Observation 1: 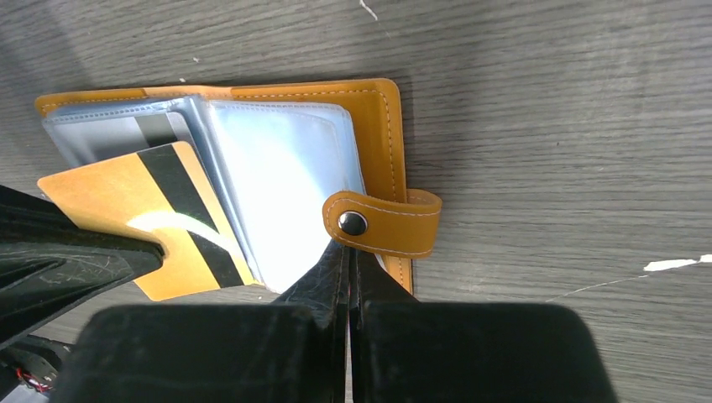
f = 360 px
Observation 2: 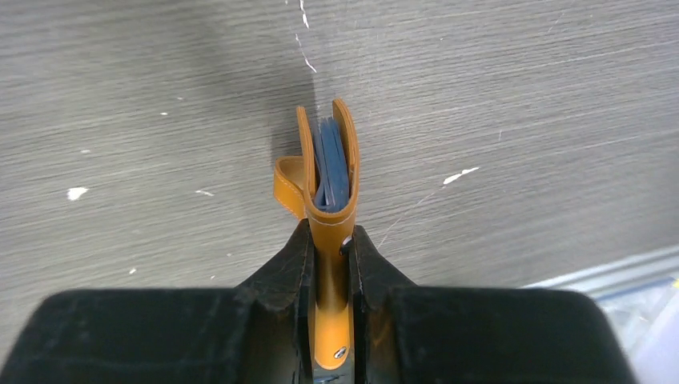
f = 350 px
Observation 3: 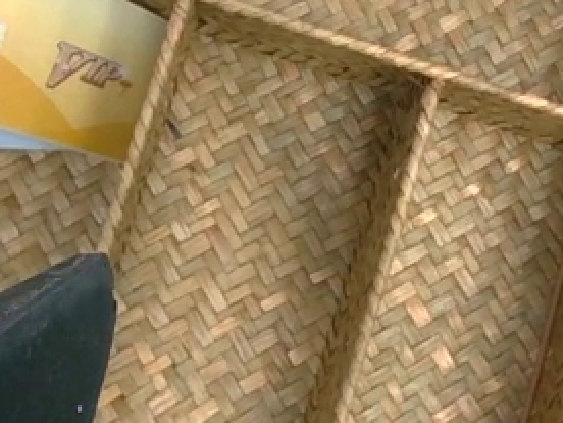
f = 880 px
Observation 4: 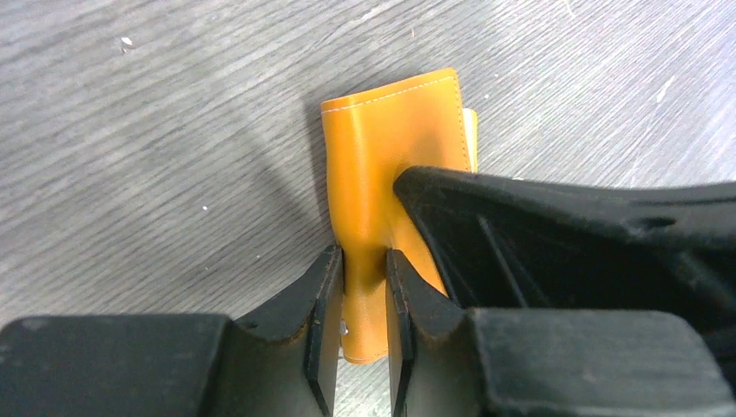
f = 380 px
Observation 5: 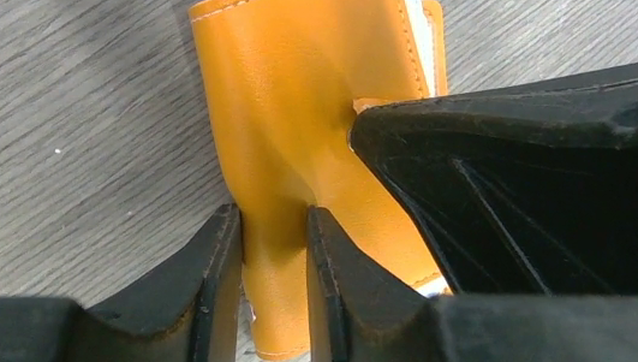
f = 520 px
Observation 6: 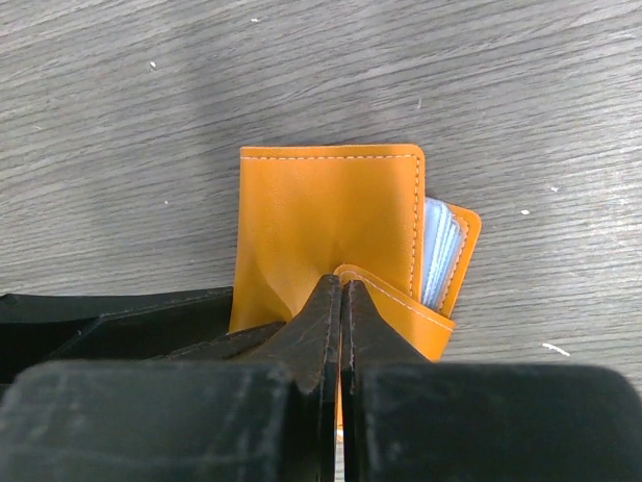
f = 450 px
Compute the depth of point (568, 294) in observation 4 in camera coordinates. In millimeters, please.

Approximately 94 millimetres.

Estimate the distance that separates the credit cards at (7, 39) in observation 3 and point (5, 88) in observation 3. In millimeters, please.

Looks like 15 millimetres.

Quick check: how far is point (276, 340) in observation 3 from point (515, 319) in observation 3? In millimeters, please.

About 95 millimetres apart.

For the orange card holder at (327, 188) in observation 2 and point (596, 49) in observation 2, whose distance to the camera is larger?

The more distant is point (596, 49) in observation 2.

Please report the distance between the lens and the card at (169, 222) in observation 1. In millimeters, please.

Approximately 156 millimetres.

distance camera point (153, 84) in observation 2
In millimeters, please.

I'd estimate 165 millimetres.

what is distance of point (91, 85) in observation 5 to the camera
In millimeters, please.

133 millimetres.

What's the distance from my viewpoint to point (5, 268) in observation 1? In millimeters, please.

About 132 millimetres.

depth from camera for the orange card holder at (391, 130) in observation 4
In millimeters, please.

Maybe 136 millimetres.

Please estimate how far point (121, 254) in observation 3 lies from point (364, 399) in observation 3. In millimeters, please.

roughly 107 millimetres

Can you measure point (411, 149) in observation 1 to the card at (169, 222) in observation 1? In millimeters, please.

About 108 millimetres, straight-line.

